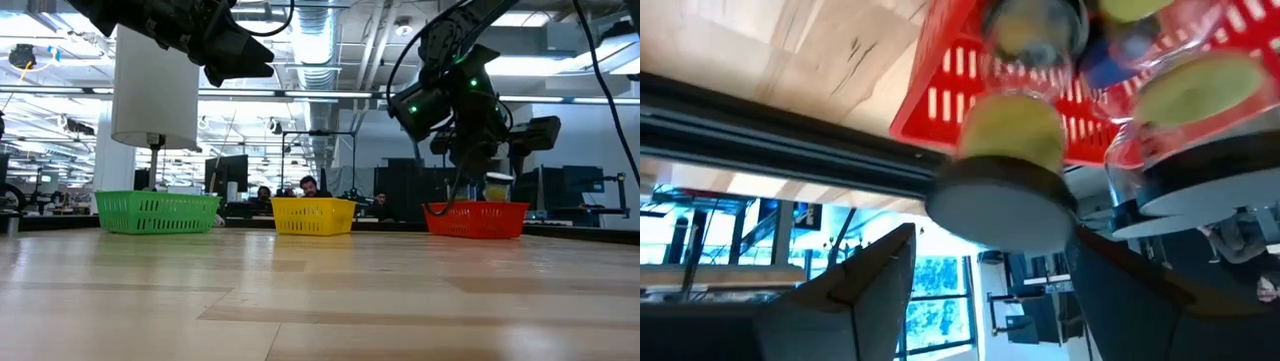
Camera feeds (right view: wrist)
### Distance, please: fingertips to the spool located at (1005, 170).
~28 mm

